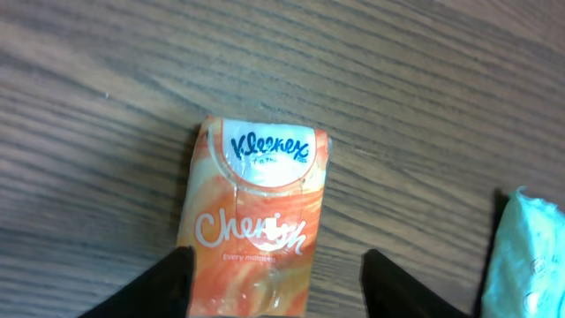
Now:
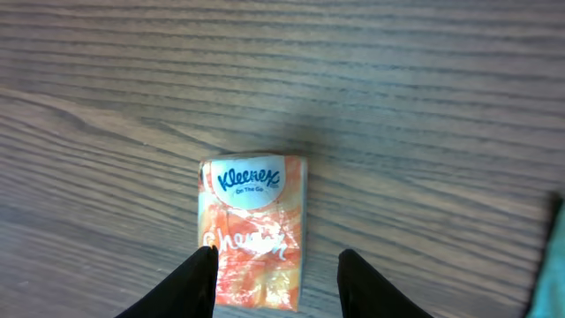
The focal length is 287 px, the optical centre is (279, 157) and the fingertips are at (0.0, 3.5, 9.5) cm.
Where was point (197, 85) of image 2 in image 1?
[196, 32]
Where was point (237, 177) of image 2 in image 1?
[259, 143]
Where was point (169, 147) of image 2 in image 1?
[147, 106]
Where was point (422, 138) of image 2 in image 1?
[417, 133]
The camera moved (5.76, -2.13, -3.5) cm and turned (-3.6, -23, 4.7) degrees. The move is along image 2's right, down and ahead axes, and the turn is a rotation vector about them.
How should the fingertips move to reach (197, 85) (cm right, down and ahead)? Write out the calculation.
In image 1: (196, 32)
Lens distortion: small
Corrected for the turn = (196, 32) rotated by (3.6, 23, -4.7) degrees = (302, 18)
Parallax in x = 302 - 197 = 105 px
Pixels from centre = 302 - 279 = 23 px
Depth = (focal length * move right - pixels from centre * move ahead) / parallax = (287 * 5.76 - 23 * (-3.5)) / 105 = (1653.12 - (-80.5)) / 105 = 1733.62 / 105 = 16.5 cm
Right of the camera = (x - centre x) * depth / focal length = (197 - 279) * 16.5 / 287 = -4.7 cm
Down from the camera = (y - centre y) * depth / focal length = (85 - 157) * 16.5 / 287 = -4.1 cm
From the fingertips = (right, down, depth) - fingertips = (-4.7, -4.1, 16.5) - (0.0, 3.5, 9.5) = (-4.7, -7.6, 7.0) cm
Would the fingertips close on that exact spot? no
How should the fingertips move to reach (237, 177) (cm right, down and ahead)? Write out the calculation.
In image 1: (259, 143)
Lens distortion: small
Corrected for the turn = (259, 143) rotated by (3.6, 23, -4.7) degrees = (376, 120)
Parallax in x = 376 - 237 = 139 px
Pixels from centre = 376 - 279 = 97 px
Depth = (focal length * move right - pixels from centre * move ahead) / parallax = (287 * 5.76 - 97 * (-3.5)) / 139 = (1653.12 - (-339.5)) / 139 = 1992.62 / 139 = 14.3 cm
Right of the camera = (x - centre x) * depth / focal length = (237 - 279) * 14.3 / 287 = -2.1 cm
Down from the camera = (y - centre y) * depth / focal length = (177 - 157) * 14.3 / 287 = 1.0 cm
From the fingertips = (right, down, depth) - fingertips = (-2.1, 1.0, 14.3) - (0.0, 3.5, 9.5) = (-2.1, -2.5, 4.8) cm
Would the fingertips close on that exact spot? no
